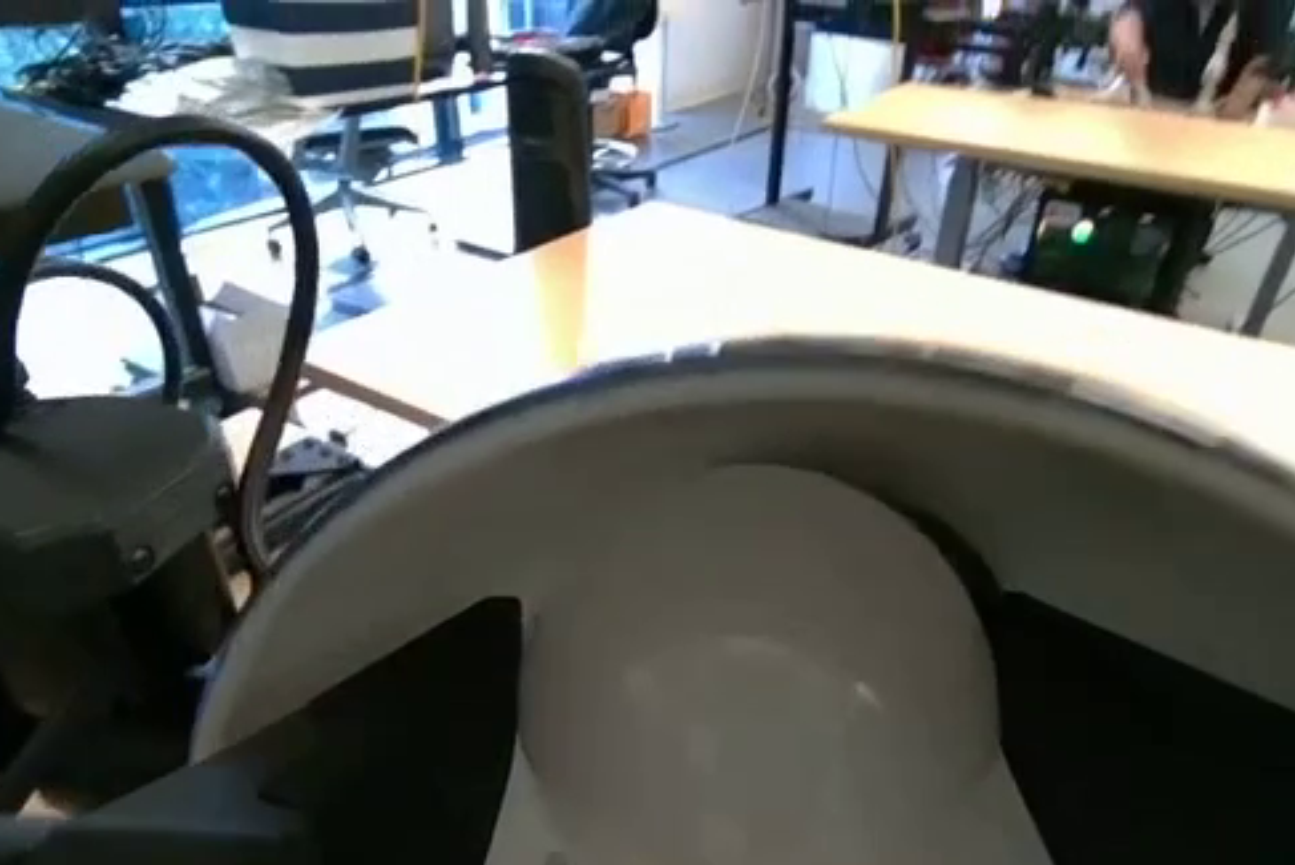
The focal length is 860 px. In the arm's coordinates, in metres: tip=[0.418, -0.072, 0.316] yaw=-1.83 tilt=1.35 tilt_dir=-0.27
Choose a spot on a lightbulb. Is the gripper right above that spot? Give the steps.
Lightbulb: pixel (759, 677)
Spot straight below the gripper: (761, 634)
Error right in the picture: about -0.002 m
Error up in the picture: about -0.018 m
Picture right, in the arm's axes = (cos(yaw), sin(yaw)) = (cos(-1.83), sin(-1.83)) = (-0.256, -0.967)
Picture up, in the arm's axes = (-sin(yaw), cos(yaw)) = (0.967, -0.256)
Move = error right * picture right + error up * picture up = -0.002 * (-0.256, -0.967) + (-0.018) * (0.967, -0.256) = (-0.017, 0.007) m
Target = tip + move = (0.418, -0.072) + (-0.017, 0.007) = (0.401, -0.065) m
Distance to move = sqrt((-0.017)^2 + 0.007^2) = 0.018 m
Lined up (within 0.02 m)? 0.018 < 0.02, so yes
